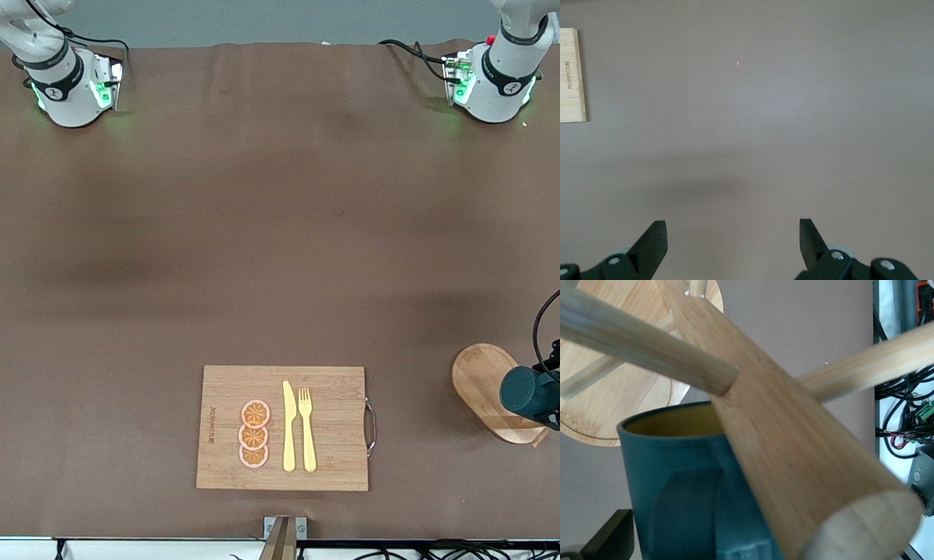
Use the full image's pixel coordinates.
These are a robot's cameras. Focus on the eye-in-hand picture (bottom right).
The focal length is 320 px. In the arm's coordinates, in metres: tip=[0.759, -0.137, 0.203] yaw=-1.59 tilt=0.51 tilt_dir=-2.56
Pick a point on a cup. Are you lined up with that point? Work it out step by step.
Cup: at (680, 489)
Going straight down, the gripper lands at: (672, 385)
Error right in the image ≈ -0.019 m (measured in the arm's xy plane; from this camera angle, the point appears right of the landing spot)
Error up in the image ≈ 0.065 m (measured in the arm's xy plane; from this camera angle, the point appears below the landing spot)
Image right, in the arm's axes = (cos(yaw), sin(yaw)) = (cos(-1.59), sin(-1.59)) = (-0.019, -1.000)
Image up, in the arm's axes = (-sin(yaw), cos(yaw)) = (1.000, -0.019)
Move = error right * image right + error up * image up = -0.019 * (-0.019, -1.000) + 0.065 * (1.000, -0.019) = (0.065, 0.018) m
Goal = tip + move = (0.759, -0.137) + (0.065, 0.018) = (0.824, -0.119) m
Distance to move = sqrt(0.065^2 + 0.018^2) = 0.067 m
Lined up (within 0.02 m)? 0.067 >= 0.02, so no
